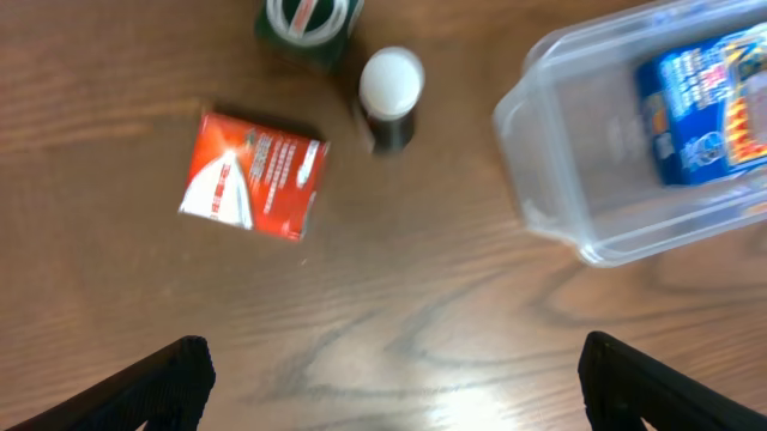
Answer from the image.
From this photo, how wide is the white cap at (392, 73)? Roughly is fine. Spell it out.
three centimetres
Which is closer: the white cap at (392, 73), the small green box at (305, 25)?
the white cap
how far between the blue box at (693, 78) and the white cap at (392, 73)
Roughly is fine. Spell it out.
twenty-four centimetres
